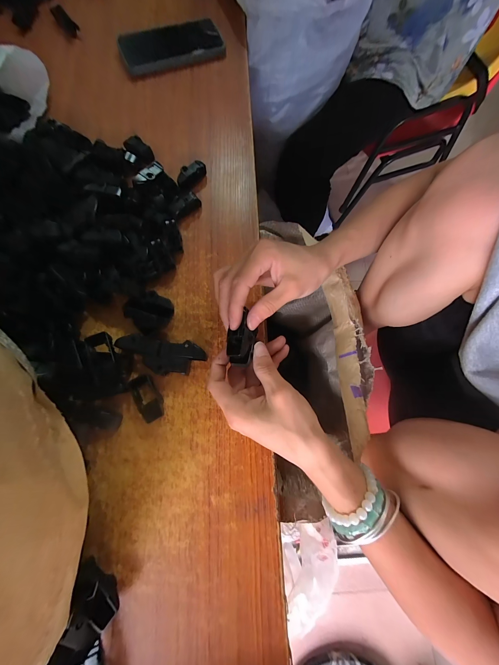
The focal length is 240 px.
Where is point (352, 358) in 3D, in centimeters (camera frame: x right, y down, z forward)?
(11.8, 3.0, 28.0)

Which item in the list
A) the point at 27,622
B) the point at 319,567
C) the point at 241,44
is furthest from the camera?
the point at 319,567

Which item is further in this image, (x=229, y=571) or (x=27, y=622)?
(x=229, y=571)

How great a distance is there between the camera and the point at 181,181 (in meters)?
0.322

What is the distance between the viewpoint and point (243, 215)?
0.337m

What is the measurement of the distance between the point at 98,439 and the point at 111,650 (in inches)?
7.04

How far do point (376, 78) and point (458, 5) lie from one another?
0.558 feet

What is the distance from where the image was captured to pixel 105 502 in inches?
9.70

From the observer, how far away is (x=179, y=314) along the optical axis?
299 millimetres

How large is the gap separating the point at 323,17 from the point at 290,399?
62.3cm

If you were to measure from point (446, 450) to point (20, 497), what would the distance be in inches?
11.22

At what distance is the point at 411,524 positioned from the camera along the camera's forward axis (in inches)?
8.26

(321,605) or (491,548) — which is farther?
(321,605)

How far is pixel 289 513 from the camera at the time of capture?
28.0cm

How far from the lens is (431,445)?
0.672 ft

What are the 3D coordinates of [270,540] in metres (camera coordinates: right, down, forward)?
(0.021, 0.205, 0.240)

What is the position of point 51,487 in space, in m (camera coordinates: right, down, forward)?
(-0.127, 0.099, 0.156)

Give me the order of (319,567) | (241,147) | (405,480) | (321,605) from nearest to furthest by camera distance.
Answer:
(405,480) < (241,147) < (321,605) < (319,567)

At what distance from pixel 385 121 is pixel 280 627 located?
897 mm

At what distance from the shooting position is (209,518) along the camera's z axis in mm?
245

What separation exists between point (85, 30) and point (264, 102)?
0.314m

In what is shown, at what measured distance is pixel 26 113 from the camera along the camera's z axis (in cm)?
35.2

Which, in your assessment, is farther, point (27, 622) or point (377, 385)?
point (377, 385)
